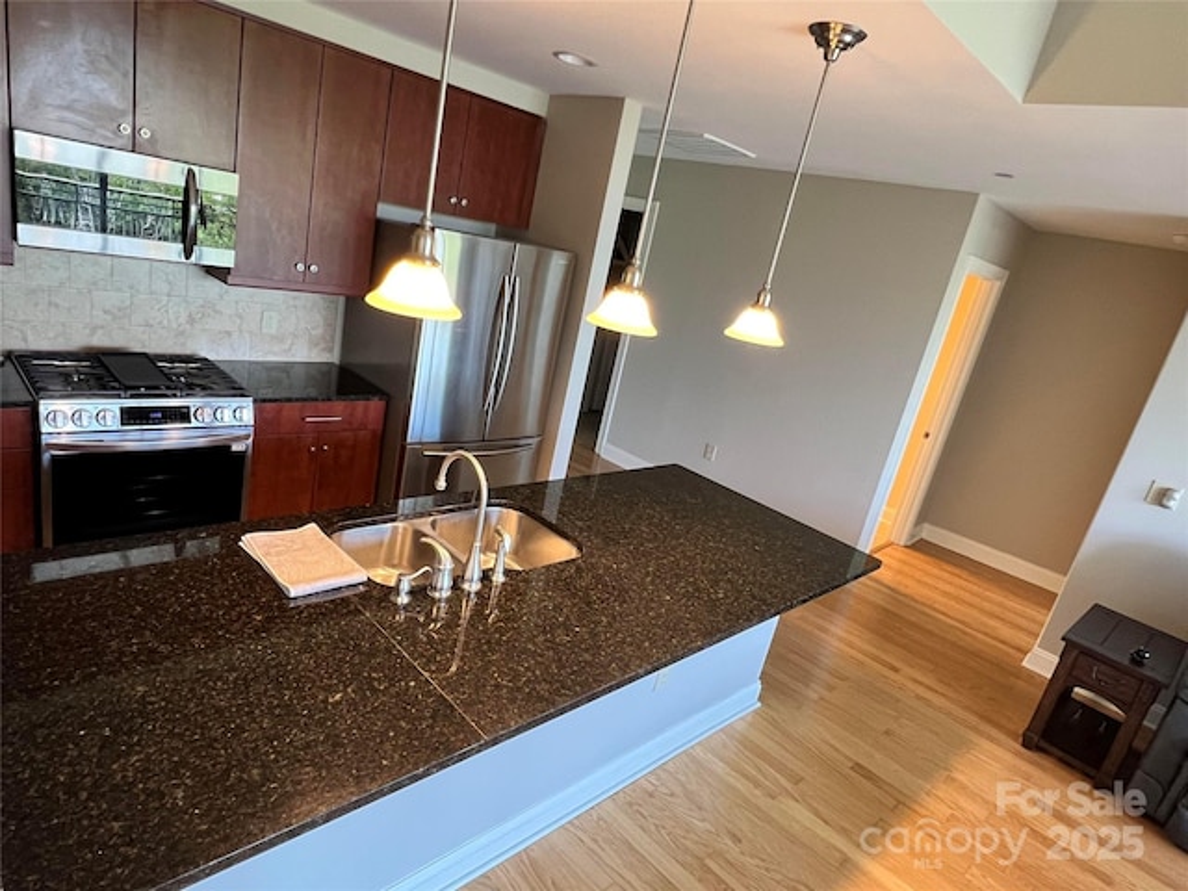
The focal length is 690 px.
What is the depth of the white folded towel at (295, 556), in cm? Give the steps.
Edges: (238, 544), (367, 579)
Real size ~ 32.3 cm
Size in pixels = sqrt((367 - 238)**2 + (579 - 544)**2) = 134 px
Depth = focal length * real size / size in pixels = 690 * 32.3 / 134 = 166.3 cm
